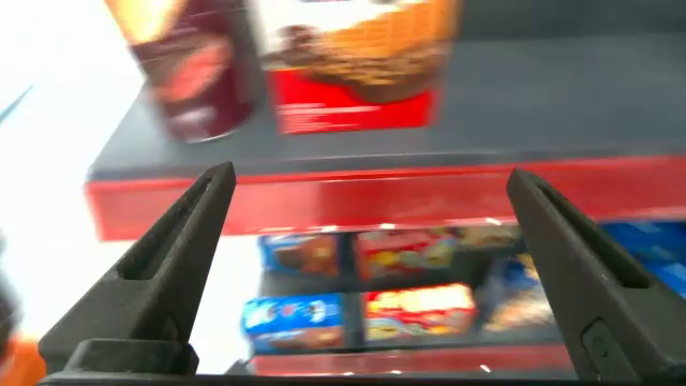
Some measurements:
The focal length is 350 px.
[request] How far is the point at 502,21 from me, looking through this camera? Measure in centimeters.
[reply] ~32.6 centimeters.
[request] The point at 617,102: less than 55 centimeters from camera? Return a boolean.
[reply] True
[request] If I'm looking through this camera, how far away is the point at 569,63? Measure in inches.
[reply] ~10.7 inches.
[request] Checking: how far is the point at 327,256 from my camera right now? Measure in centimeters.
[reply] ~56.0 centimeters.
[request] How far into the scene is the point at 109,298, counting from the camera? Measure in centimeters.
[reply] ~7.2 centimeters.
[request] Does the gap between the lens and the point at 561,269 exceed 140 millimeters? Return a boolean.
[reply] False
